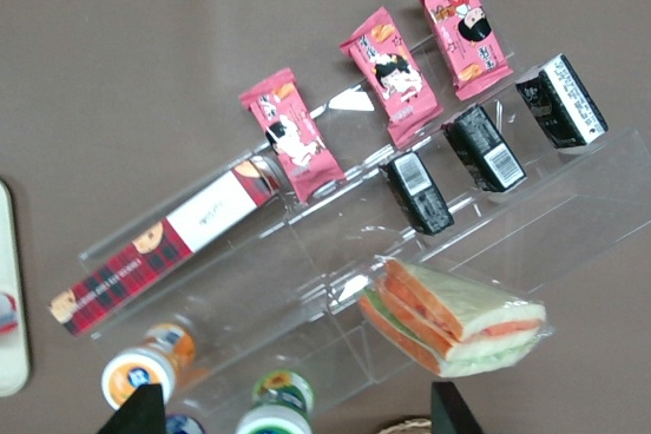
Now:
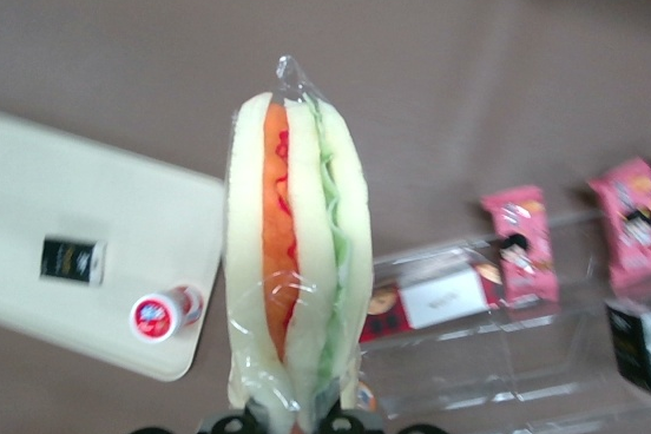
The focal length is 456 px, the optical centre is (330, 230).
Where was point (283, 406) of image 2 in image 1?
moved
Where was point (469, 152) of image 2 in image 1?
[228, 57]
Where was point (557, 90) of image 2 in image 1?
out of view
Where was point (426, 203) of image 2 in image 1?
[203, 124]
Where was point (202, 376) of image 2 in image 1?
[50, 377]
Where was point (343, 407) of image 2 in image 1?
on the gripper
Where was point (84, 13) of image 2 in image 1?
out of view
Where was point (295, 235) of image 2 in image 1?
out of view
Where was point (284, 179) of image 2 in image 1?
out of view
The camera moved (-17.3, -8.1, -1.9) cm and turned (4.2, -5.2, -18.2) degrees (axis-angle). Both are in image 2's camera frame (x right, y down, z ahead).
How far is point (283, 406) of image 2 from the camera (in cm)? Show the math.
Match in image 1: it moved, so can't triangulate
Depth by eye ≈ 11.7 cm
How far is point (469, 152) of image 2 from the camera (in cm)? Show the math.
Match in image 1: (228, 57)
Lens distortion: small
Corrected for the turn = (228, 57) rotated by (-4.2, 5.2, 18.2) degrees = (324, 80)
Disparity in x = 324 - 469 = -145 px
Pixels from centre = 324 - 330 = -6 px
Depth = (focal length × move right - pixels from centre × move ahead) / disparity = (456 × (-17.3) - (-6) × (-1.9)) / (-145) = (-7888.8 - 11.4) / (-145) = -7900.2 / (-145) = 54.5 cm
